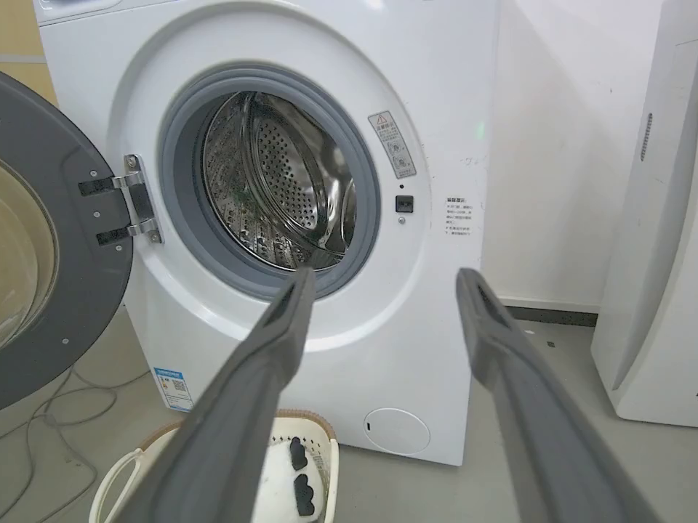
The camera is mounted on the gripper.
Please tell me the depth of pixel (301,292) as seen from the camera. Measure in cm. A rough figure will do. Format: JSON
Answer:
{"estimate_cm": 10}
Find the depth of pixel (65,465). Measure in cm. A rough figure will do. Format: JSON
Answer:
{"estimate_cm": 72}
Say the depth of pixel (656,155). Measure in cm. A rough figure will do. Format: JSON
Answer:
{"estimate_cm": 53}
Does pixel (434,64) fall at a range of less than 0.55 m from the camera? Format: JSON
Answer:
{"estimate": true}
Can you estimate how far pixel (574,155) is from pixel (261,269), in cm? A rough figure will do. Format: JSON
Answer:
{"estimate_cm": 74}
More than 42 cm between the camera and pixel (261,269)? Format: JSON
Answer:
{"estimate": true}
